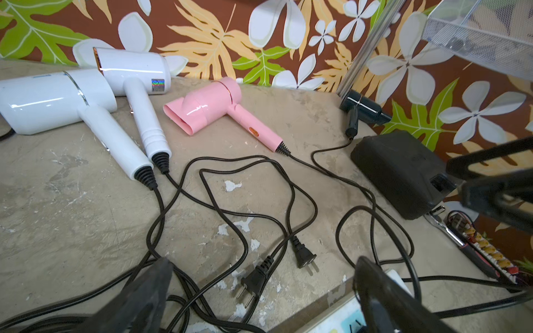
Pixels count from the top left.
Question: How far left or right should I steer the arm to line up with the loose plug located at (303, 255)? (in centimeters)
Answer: right: 5.4

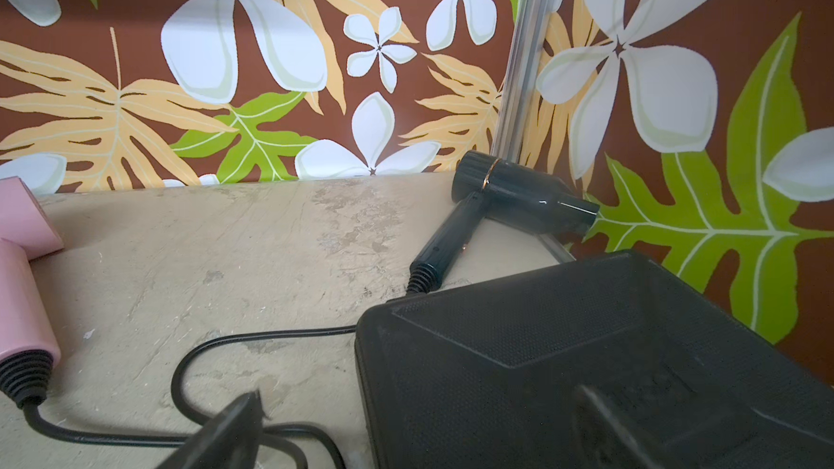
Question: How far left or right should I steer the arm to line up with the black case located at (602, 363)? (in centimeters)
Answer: right: 9.8

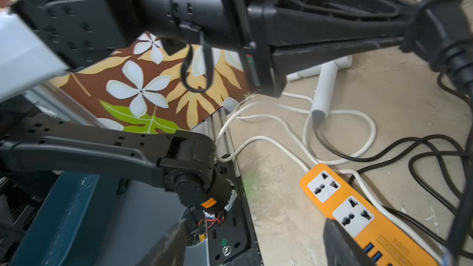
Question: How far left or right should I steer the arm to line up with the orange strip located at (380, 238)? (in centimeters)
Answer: right: 13.3

